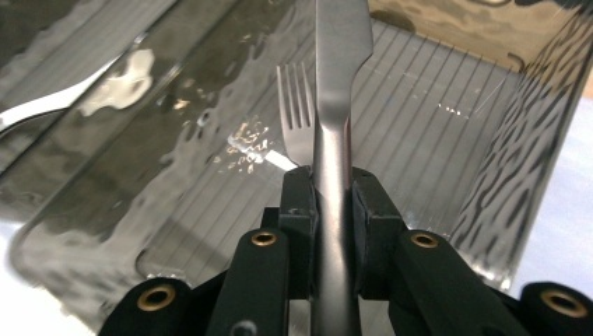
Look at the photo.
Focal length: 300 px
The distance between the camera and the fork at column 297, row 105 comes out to 8 in.
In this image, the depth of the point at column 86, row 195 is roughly 6 in.
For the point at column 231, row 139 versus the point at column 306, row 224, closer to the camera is the point at column 306, row 224.
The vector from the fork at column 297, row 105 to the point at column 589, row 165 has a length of 7 in.
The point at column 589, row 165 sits 7 in from the camera.
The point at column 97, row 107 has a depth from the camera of 5 in.
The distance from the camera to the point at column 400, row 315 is 3 in.
